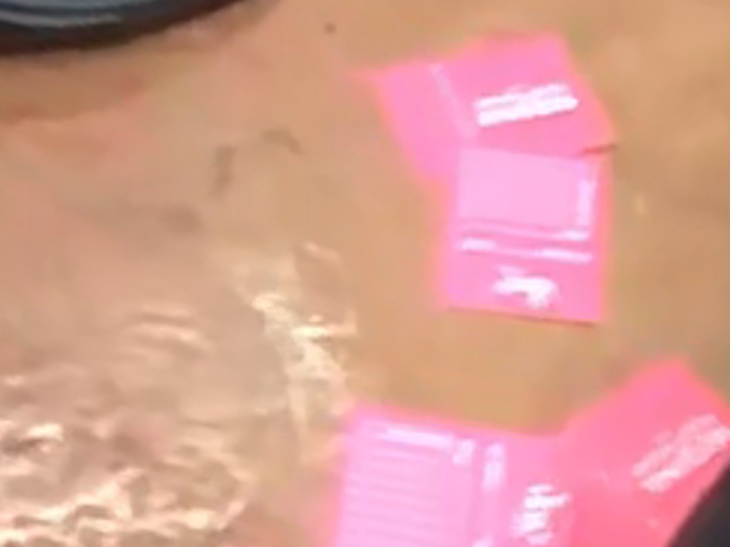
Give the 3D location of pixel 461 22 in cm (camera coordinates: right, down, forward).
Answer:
(3.7, -9.8, 70.0)

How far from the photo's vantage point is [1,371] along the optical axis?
585mm

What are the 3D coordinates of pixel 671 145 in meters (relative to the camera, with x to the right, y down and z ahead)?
(0.112, -0.047, 0.659)

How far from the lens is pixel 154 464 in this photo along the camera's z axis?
0.57 meters

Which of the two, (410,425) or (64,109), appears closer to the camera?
(410,425)

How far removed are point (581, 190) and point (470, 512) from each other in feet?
0.46

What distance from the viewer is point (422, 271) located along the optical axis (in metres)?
0.62

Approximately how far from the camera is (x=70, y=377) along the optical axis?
585 millimetres

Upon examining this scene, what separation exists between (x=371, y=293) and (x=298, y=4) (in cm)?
14.6

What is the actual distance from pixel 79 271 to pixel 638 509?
0.20 metres

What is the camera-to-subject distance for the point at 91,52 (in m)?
0.67

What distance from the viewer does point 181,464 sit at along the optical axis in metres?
0.57

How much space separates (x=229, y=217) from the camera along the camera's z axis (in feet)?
2.07

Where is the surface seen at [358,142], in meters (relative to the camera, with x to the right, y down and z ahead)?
(-0.002, -0.048, 0.659)

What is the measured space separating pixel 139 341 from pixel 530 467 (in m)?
0.13

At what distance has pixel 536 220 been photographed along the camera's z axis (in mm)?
637

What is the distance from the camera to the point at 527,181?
0.65m

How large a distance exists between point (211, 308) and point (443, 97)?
0.13m

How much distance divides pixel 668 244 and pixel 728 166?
4.1 centimetres
